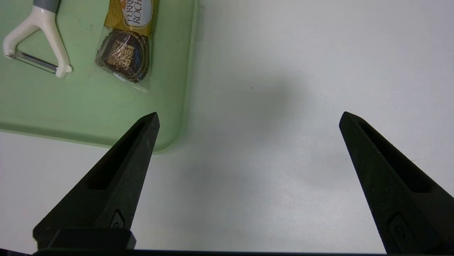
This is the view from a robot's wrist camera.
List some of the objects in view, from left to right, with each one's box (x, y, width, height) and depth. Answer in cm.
1. green tray: [0, 0, 198, 153]; 23.4 cm
2. white vegetable peeler: [3, 0, 69, 78]; 21.7 cm
3. wrapped chocolate candy: [95, 0, 64, 84]; 19.0 cm

